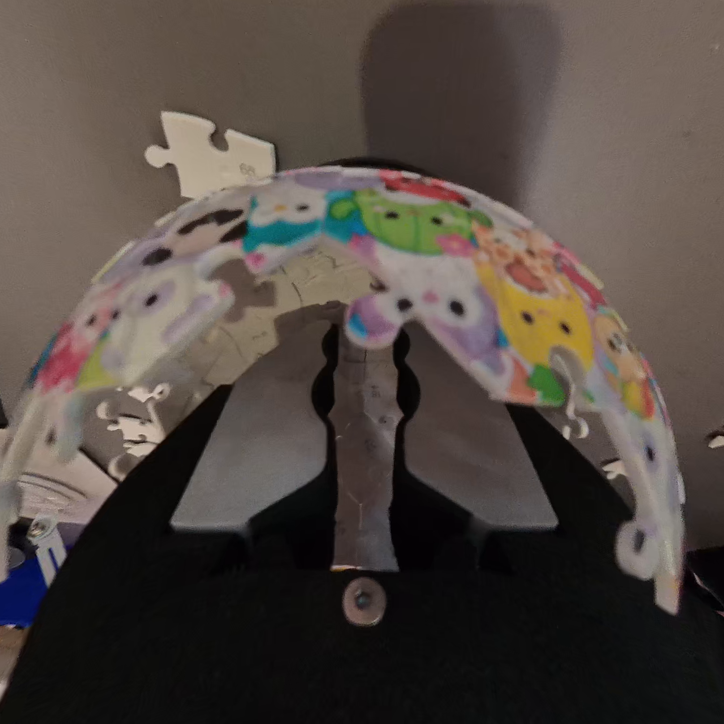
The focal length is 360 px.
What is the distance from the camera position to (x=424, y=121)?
9.7 cm

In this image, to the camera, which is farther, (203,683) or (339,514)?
(339,514)

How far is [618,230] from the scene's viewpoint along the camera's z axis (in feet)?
0.376

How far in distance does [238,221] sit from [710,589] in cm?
53.8

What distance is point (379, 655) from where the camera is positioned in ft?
0.148

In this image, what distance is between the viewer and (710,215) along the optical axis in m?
0.108

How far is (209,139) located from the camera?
10.4cm

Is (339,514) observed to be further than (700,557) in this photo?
No

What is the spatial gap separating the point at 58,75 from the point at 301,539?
0.440 feet

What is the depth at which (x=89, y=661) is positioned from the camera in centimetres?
4.8

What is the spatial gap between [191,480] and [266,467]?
0.046ft

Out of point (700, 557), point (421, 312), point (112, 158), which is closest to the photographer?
point (421, 312)

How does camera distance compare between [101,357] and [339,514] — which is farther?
[339,514]

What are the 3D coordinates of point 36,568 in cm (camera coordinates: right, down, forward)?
(-43.8, 27.7, 50.6)

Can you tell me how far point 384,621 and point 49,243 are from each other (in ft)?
0.560

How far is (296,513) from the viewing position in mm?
69

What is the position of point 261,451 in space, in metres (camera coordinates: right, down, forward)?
(-0.021, 0.019, 0.077)

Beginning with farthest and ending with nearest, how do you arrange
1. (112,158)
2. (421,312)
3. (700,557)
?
1. (700,557)
2. (112,158)
3. (421,312)

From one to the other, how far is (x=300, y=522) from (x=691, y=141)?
137mm

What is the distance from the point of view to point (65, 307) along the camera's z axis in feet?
0.541

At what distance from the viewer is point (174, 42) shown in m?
0.089

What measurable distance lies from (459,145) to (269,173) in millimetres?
57

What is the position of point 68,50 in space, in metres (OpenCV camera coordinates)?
(-0.075, -0.080, 0.092)
